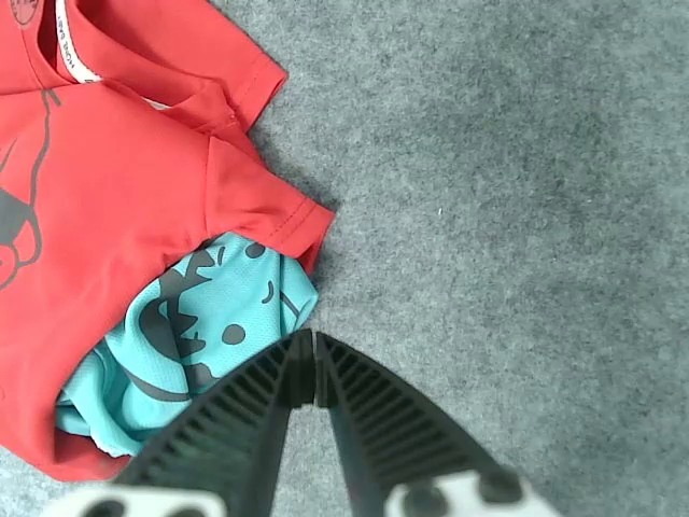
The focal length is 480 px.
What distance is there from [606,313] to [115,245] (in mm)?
237

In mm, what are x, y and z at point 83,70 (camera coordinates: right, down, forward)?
(-120, -88, 226)

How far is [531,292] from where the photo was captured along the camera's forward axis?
0.249 m

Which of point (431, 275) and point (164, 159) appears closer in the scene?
point (164, 159)

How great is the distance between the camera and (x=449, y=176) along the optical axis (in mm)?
244

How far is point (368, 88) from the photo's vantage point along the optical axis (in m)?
0.242

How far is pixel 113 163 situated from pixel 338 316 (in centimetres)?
12.9

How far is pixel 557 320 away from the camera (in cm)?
24.9

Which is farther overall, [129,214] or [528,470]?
[528,470]

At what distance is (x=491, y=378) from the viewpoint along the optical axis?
25.6cm

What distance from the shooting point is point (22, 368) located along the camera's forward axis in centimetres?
20.7

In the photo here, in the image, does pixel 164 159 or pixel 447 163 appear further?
pixel 447 163

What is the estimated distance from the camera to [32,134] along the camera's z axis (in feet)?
0.704

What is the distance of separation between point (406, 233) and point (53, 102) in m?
0.173

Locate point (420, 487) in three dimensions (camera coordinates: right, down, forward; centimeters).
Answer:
(1.2, 3.5, 7.6)

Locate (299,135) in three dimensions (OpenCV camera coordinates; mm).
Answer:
(-22, -63, 247)

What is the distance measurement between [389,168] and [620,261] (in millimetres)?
124

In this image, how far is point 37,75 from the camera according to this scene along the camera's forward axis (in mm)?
237

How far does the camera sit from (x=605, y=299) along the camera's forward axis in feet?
0.808

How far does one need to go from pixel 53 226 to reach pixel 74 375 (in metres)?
0.065

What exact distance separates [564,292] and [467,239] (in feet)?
0.183
